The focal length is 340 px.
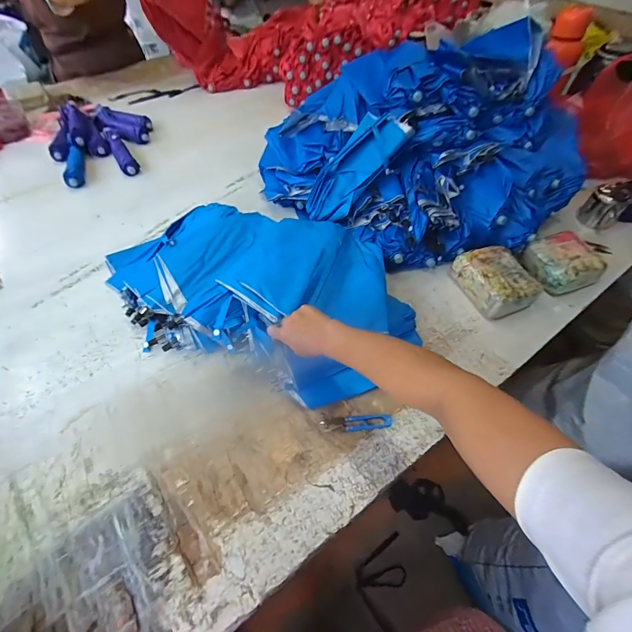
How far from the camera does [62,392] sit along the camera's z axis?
641 millimetres

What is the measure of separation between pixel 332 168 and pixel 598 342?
4.115 feet

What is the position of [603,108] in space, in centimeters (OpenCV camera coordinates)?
(77.4, -56.0, 91.8)

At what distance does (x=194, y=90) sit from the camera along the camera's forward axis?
1380 millimetres

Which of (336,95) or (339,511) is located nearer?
(339,511)

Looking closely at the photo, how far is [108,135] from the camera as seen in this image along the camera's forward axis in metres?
1.119

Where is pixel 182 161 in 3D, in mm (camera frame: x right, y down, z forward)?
(-423, -489, 1077)

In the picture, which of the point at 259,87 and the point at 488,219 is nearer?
the point at 488,219

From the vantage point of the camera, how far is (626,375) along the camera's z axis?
0.756 m

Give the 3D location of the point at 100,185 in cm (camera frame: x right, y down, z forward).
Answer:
(-64.1, -38.9, 101.6)

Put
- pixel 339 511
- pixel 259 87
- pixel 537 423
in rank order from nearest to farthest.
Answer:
pixel 537 423
pixel 339 511
pixel 259 87

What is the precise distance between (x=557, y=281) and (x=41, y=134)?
1660 mm

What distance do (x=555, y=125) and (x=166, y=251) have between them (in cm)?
99.7

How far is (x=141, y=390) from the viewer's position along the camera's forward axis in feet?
2.088

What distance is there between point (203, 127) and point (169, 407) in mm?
1017

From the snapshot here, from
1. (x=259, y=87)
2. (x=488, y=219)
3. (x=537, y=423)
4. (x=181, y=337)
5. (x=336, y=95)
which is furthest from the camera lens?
(x=259, y=87)

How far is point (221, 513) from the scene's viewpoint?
518mm

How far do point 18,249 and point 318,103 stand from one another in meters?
0.865

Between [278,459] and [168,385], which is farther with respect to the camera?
[168,385]

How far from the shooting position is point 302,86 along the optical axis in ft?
3.895

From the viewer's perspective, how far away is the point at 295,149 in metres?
0.935

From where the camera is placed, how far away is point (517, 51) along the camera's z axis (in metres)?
0.811

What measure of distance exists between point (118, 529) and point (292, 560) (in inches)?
10.37
